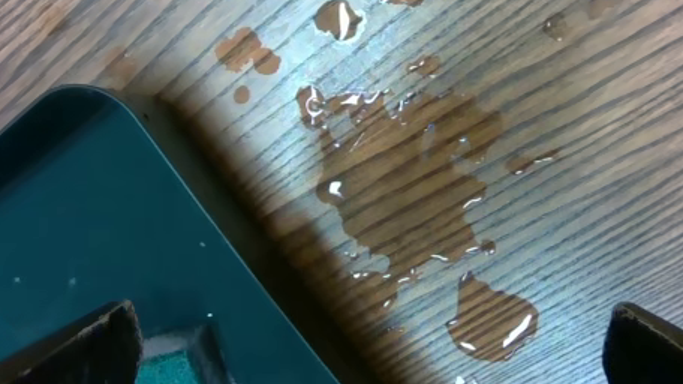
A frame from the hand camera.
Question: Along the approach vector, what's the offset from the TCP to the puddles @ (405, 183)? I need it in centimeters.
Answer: 10.9 centimeters

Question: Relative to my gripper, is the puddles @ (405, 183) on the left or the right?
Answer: right

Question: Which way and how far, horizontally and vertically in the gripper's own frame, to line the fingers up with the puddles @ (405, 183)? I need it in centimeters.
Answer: right 1.4 centimeters, down 2.7 centimeters

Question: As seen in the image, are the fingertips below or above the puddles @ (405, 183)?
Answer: below

